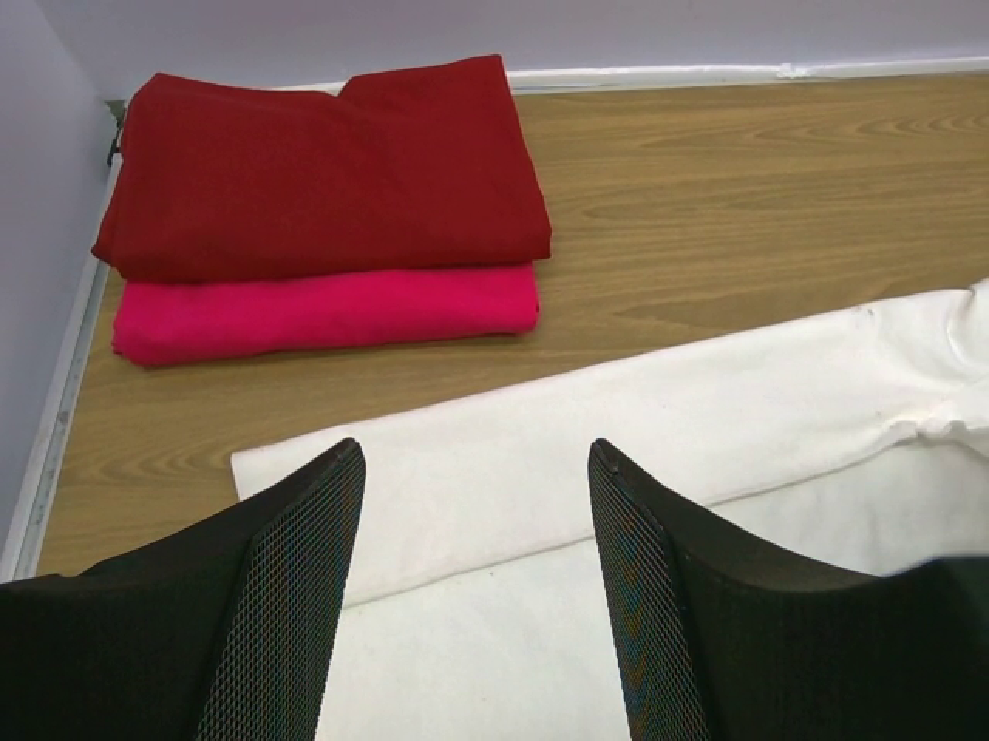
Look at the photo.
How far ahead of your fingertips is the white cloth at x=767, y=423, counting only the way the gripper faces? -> 14.0 cm.
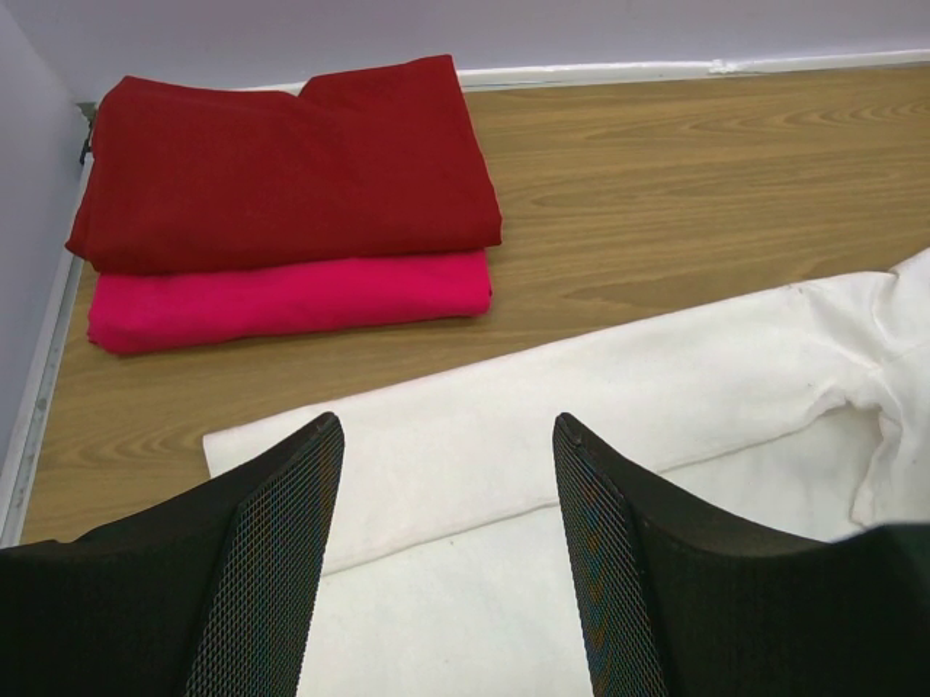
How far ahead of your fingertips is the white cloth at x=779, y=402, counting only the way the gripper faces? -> 13.9 cm.
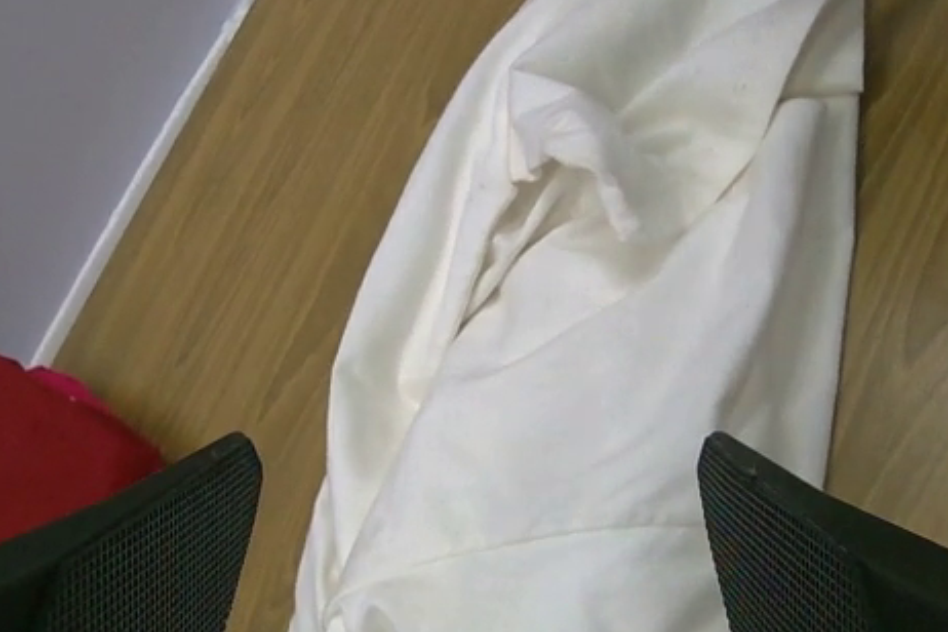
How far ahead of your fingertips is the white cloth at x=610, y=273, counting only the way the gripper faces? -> 14.1 cm.
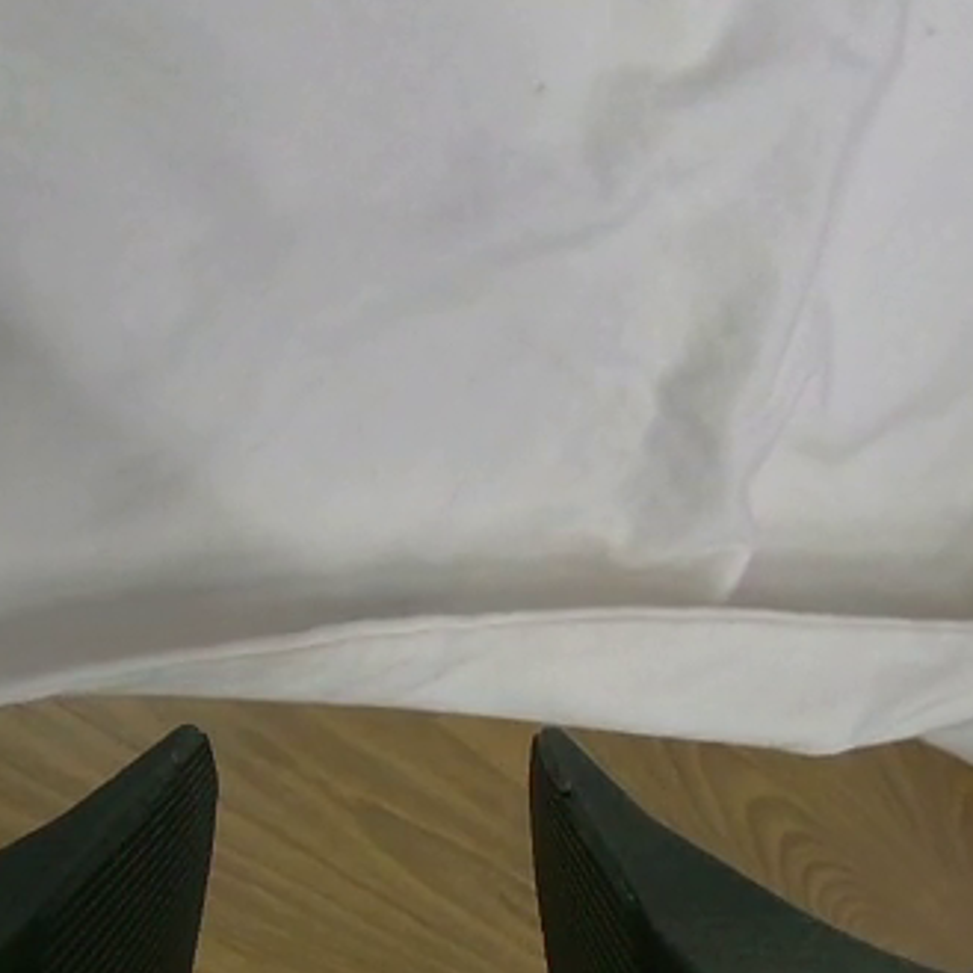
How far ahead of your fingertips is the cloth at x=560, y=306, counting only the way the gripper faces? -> 11.6 cm.
